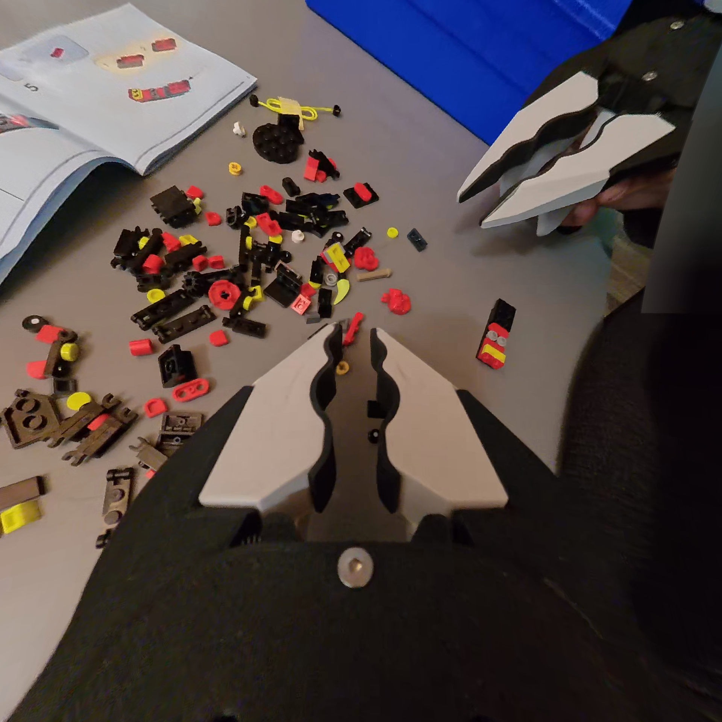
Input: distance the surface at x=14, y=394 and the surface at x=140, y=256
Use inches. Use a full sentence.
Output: The segment joining the surface at x=14, y=394 and the surface at x=140, y=256 has a length of 3.2 in.
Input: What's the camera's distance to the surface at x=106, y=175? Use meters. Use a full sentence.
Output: The surface at x=106, y=175 lies at roughly 0.175 m from the camera.
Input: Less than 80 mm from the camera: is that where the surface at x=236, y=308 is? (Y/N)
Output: N.
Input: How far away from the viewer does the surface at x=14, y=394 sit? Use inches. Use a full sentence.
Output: Seen from the camera, the surface at x=14, y=394 lies at a depth of 5.0 in.
